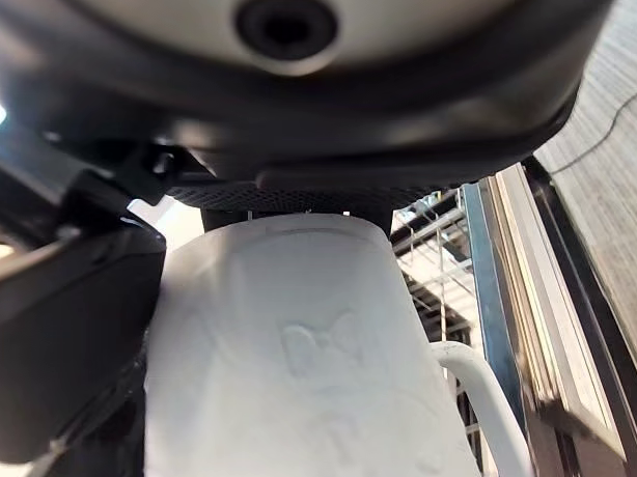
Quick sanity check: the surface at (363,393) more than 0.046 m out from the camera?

Yes

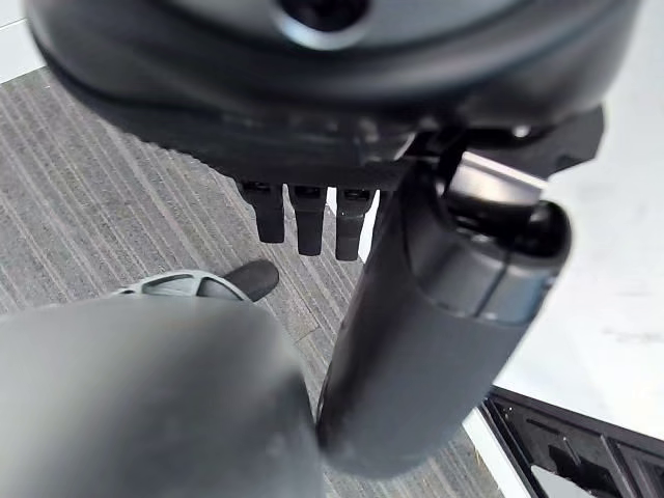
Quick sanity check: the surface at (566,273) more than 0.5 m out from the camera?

No

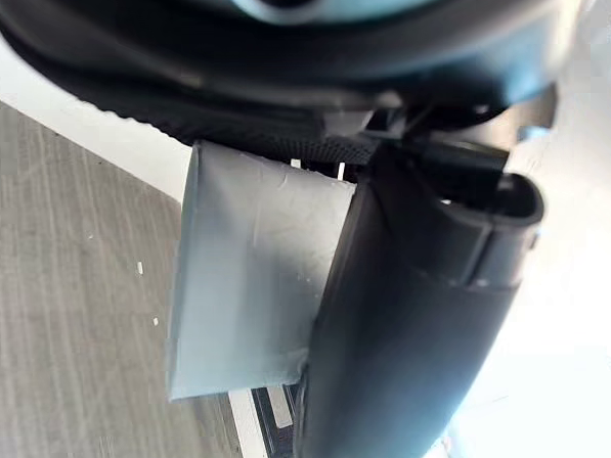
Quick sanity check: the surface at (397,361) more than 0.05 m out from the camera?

Yes

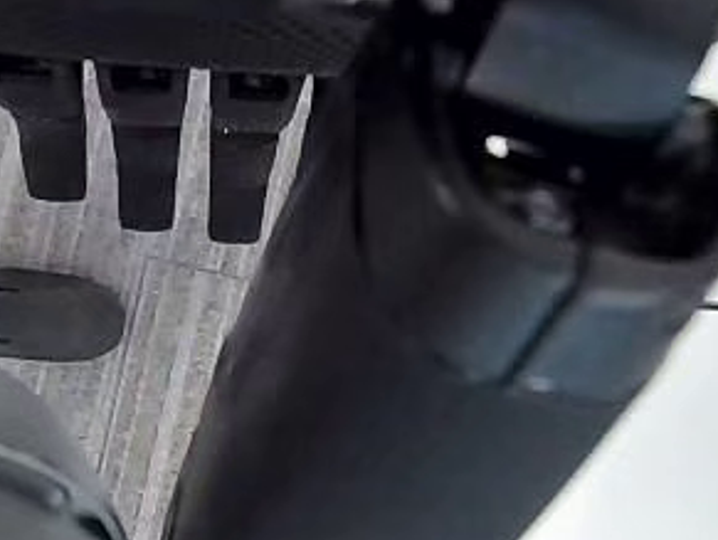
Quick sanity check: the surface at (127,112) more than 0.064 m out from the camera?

Yes

